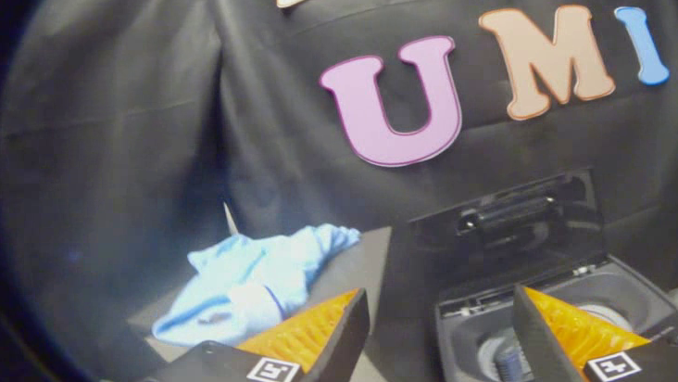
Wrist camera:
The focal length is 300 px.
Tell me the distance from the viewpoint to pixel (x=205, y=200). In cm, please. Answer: That's 67.3 cm.
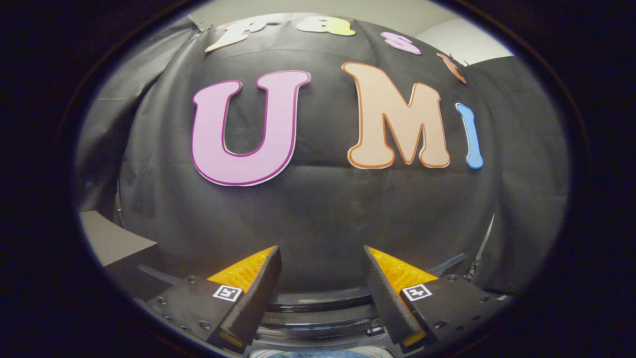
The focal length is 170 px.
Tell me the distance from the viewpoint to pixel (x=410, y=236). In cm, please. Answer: That's 36.6 cm.
